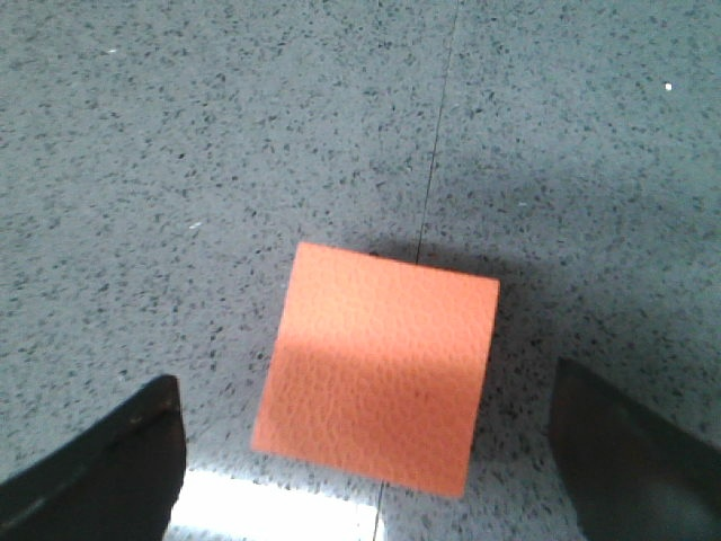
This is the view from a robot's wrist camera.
In camera coordinates, the spot at (x=427, y=300) has a depth of 0.160 meters.
In this image, the depth of the spot at (x=140, y=516) is roughly 0.094 meters.
Of the spot at (x=714, y=285) and the spot at (x=176, y=472), the camera is closer to the spot at (x=176, y=472).
The estimated depth of the spot at (x=703, y=489) from the camera is 0.069 meters.
In camera coordinates, the spot at (x=285, y=224) has a depth of 0.233 meters.
The direct distance between the spot at (x=703, y=489) and the spot at (x=427, y=300) works out to 0.095 meters.
The distance from the camera to the spot at (x=52, y=55) is 0.261 meters.
